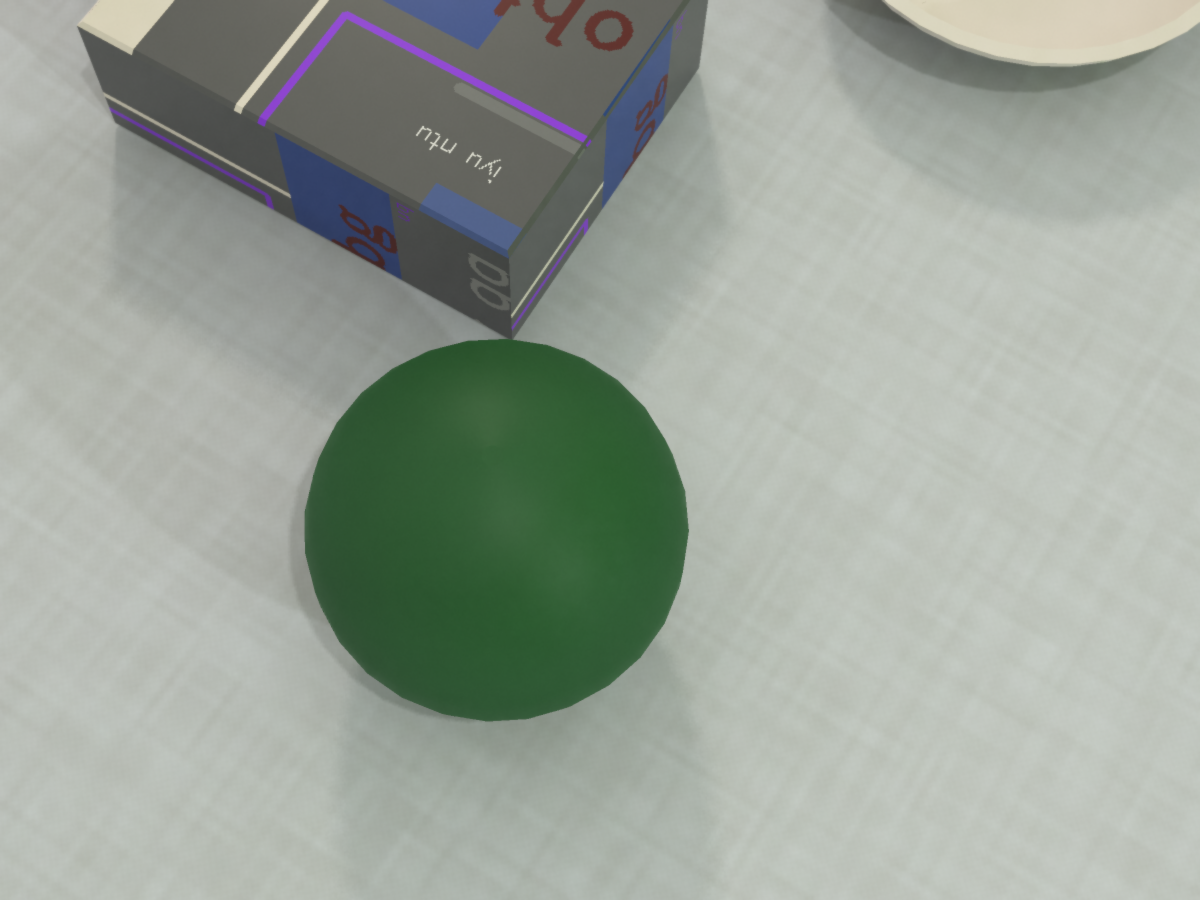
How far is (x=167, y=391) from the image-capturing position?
30.7 centimetres

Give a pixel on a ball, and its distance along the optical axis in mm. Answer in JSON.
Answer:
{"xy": [496, 529], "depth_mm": 241}

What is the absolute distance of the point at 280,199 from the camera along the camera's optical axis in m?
0.32

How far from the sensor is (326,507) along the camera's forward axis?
0.25 metres

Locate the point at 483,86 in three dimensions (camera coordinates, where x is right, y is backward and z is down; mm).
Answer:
(-19, -297, -60)

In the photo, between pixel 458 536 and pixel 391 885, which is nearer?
pixel 458 536

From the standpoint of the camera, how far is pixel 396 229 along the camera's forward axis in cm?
29.9

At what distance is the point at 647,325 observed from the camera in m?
0.32

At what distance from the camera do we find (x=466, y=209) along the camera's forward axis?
11.32 inches

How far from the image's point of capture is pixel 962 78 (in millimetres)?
337

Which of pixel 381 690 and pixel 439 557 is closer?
pixel 439 557

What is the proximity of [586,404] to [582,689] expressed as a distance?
0.134 feet

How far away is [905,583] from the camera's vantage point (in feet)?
0.98

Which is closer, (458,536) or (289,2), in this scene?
(458,536)

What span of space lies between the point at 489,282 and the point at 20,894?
0.394 feet

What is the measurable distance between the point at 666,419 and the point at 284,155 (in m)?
0.08

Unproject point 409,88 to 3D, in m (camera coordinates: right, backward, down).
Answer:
(-0.031, -0.296, -0.059)

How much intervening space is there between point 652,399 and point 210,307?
7.8 centimetres
